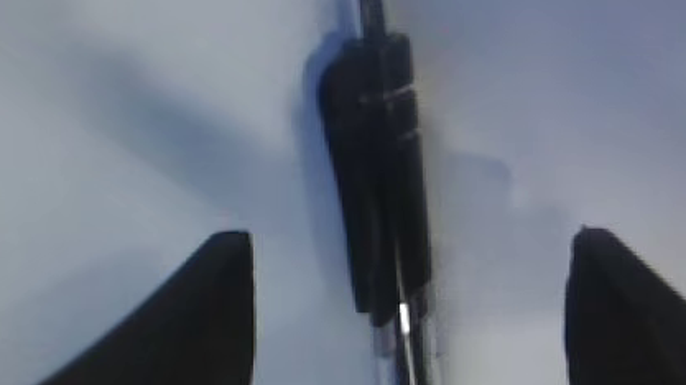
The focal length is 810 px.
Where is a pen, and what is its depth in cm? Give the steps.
Position in the image: (369, 109)
Edges: (348, 246), (428, 238)
Size in the image = √((428 - 348)² + (246 - 238)²) = 80 px
Actual size ≈ 1.4 cm
Depth = focal length × actual size / size in the image = 810 × 1.4 / 80 = 14.2 cm
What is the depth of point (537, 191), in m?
0.143
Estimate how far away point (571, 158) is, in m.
0.142
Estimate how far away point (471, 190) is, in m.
0.142
